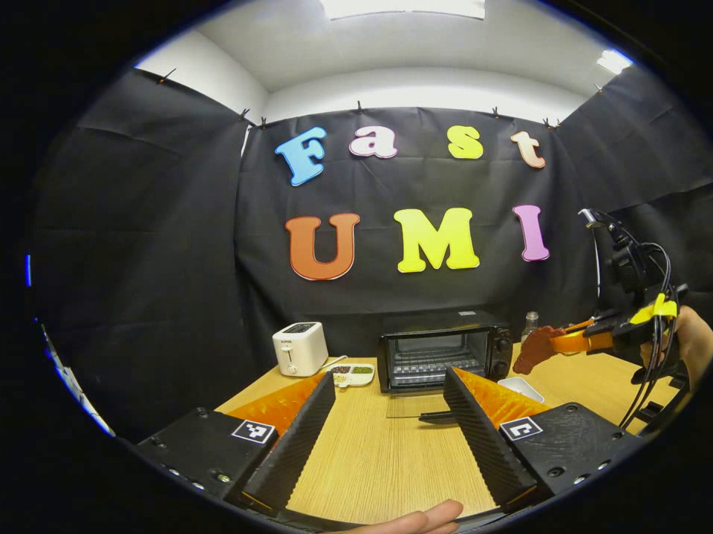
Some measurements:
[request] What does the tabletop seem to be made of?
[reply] Light-coloured wood
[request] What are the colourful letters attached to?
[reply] The black cloth on the back wall
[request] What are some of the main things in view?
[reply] Toaster, toaster oven, table, colourful letters, grippers, hand
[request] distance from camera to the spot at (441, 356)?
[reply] 60.7 cm
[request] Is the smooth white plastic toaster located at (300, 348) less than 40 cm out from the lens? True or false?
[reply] false
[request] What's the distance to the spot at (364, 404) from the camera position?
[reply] 46.6 cm
